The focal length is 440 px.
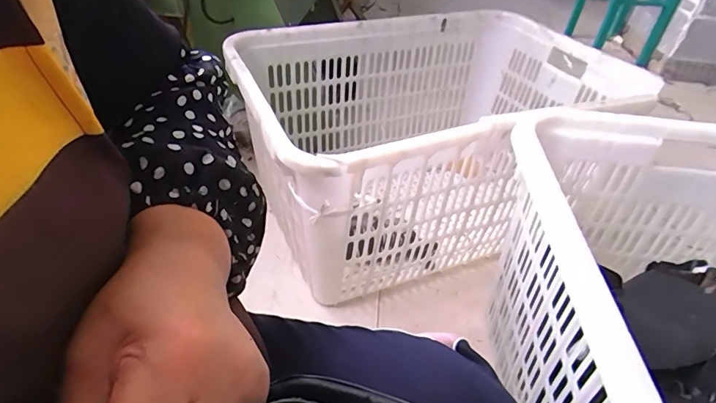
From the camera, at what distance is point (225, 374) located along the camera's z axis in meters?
0.165

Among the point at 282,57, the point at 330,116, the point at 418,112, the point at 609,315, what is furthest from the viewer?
the point at 418,112

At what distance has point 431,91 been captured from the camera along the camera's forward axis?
3.792 ft

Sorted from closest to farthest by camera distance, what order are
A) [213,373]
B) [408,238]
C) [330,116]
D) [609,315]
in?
[213,373] → [609,315] → [408,238] → [330,116]

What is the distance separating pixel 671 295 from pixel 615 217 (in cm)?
14.1

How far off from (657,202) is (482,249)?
1.045 feet

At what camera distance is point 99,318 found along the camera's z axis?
0.557ft

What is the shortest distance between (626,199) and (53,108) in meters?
0.790

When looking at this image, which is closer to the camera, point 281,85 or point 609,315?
point 609,315

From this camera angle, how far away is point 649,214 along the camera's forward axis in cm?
74.7

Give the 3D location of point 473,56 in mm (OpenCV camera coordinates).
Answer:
(288, -365, 1138)

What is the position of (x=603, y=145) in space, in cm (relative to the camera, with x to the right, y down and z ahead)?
(36.7, -8.4, 68.3)

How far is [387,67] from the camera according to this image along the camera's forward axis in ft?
3.465

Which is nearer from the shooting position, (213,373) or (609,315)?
(213,373)

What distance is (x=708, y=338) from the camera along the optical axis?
2.159 ft

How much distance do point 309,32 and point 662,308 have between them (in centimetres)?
80.5

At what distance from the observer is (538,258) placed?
588 mm

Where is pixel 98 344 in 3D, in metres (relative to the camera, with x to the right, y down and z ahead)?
(-0.102, 0.056, 0.166)

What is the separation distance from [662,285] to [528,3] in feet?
6.970

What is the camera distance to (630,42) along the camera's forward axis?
2042 mm

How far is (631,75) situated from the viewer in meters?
0.859

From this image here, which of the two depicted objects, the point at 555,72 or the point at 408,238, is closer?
the point at 408,238

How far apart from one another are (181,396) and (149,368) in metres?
0.015
